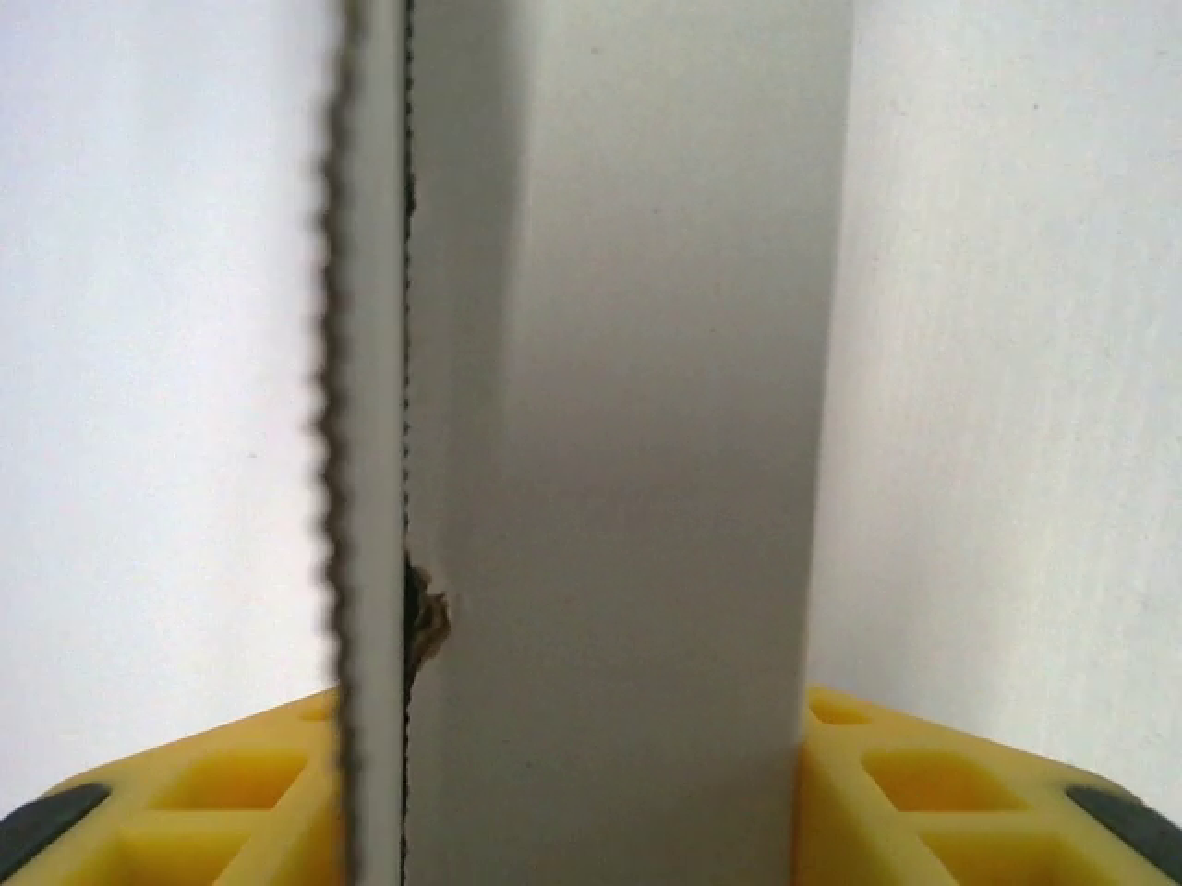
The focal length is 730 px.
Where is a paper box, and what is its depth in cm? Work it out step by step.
Location: (610, 464)
Endpoints: (408, 441), (818, 444)
Span in pixels = √((818 − 408)² + (444 − 441)²) = 410 px
Actual span ≈ 4.0 cm
Distance from the camera = focal length × actual span / span in pixels = 730 × 4.0 / 410 = 7.1 cm
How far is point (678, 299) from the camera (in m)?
0.070
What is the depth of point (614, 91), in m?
0.068
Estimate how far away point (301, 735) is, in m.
0.073
